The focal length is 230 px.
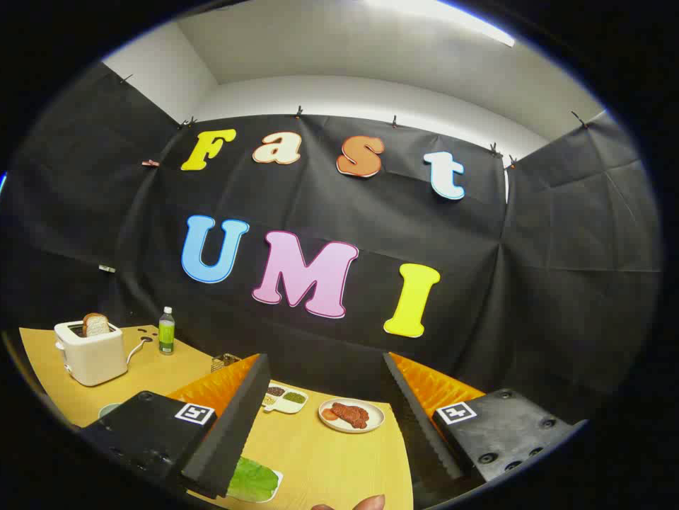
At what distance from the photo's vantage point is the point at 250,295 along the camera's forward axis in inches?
31.67

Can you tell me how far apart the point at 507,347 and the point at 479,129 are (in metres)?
1.25

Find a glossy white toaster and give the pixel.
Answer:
[90, 352]

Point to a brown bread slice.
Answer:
(95, 324)

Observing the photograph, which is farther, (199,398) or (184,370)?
(184,370)

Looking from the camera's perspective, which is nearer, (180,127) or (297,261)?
(297,261)

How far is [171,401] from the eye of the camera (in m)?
0.06

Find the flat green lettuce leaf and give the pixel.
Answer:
(253, 479)

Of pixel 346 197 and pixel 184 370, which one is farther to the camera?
pixel 346 197

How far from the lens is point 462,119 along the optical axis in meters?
0.94

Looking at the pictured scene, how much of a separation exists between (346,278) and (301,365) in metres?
0.40

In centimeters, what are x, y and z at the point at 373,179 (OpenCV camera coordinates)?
(13.5, -34.3, 87.1)

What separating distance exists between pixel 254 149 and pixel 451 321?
3.906 feet

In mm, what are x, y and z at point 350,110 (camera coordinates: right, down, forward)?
(66, -856, 978)

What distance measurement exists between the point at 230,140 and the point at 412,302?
4.000 ft

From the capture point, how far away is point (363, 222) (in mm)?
838

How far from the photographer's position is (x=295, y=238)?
83.5 cm

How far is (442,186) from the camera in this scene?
0.84 m

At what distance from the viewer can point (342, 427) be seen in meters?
0.43

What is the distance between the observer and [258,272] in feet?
2.69
